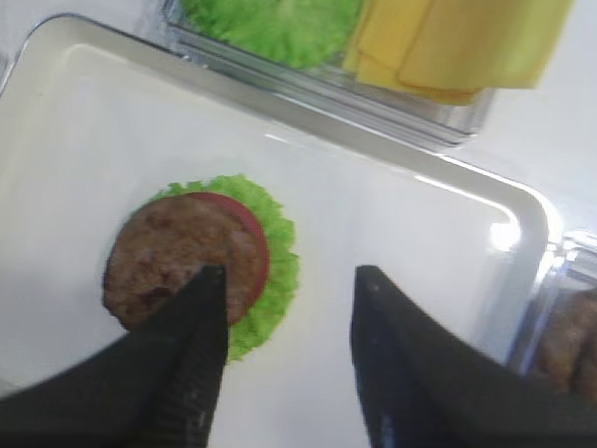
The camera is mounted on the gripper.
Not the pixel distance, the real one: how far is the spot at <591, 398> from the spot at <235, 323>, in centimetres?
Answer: 19.7
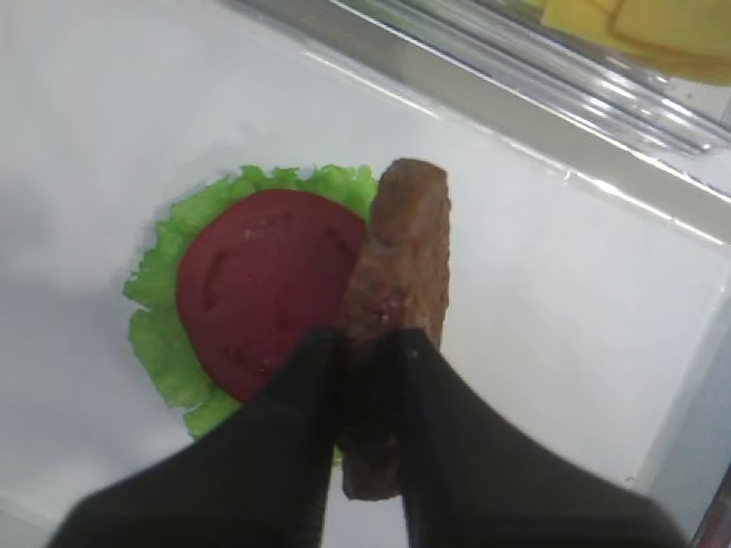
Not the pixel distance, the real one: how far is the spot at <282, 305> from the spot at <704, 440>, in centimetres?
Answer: 18.9
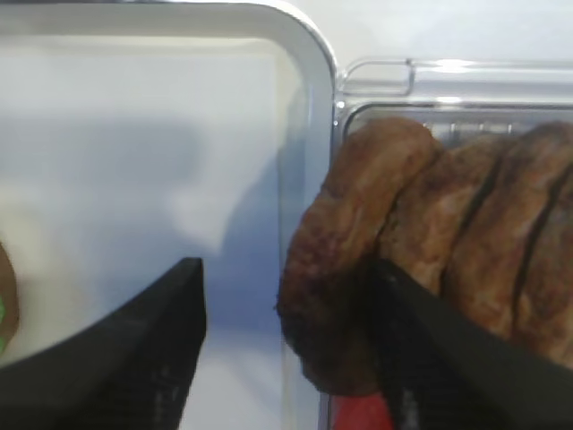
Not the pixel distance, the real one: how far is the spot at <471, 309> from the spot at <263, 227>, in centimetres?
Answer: 9.0
